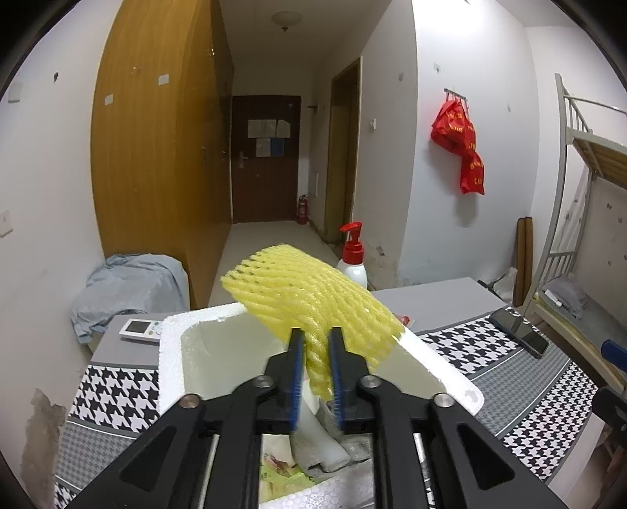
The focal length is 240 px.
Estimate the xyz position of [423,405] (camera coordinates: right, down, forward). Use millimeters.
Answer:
(36, 45, 67)

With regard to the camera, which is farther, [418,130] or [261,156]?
[261,156]

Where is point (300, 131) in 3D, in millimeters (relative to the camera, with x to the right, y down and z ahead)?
(-224, -2164, 3253)

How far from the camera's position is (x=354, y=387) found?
3.02 inches

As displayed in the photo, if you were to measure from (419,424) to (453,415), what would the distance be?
12 millimetres

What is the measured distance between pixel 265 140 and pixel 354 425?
3.825 meters

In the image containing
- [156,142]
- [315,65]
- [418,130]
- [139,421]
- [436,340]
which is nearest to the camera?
[139,421]

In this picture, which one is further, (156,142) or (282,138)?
(282,138)

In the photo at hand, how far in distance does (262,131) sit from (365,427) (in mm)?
3847

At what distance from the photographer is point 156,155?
0.938m

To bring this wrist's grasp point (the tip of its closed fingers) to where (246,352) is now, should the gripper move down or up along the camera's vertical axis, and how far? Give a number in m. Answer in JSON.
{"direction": "down", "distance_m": 0.037}

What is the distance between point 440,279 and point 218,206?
2.263 meters

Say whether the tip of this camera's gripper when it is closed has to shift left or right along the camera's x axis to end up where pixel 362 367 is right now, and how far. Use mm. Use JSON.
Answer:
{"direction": "right", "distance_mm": 19}

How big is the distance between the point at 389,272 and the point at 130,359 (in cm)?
152.5

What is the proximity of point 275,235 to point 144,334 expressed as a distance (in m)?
2.958

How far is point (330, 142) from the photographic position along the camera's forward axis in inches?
95.91

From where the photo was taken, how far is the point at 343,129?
234.7 centimetres

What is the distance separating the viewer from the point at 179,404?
0.062 m

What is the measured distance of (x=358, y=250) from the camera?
31.1 cm

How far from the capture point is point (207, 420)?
62 millimetres

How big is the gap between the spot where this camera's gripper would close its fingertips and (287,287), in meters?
0.031

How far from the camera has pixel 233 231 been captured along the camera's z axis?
3322 millimetres

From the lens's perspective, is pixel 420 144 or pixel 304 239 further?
pixel 304 239

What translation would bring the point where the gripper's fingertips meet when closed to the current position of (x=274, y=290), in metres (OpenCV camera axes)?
(-0.023, -0.024, 0.006)

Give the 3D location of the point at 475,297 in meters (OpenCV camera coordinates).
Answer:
(0.407, 0.064, 0.517)

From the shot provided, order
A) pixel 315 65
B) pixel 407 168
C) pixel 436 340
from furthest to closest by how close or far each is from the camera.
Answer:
pixel 315 65 → pixel 407 168 → pixel 436 340

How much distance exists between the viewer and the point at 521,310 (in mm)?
1102
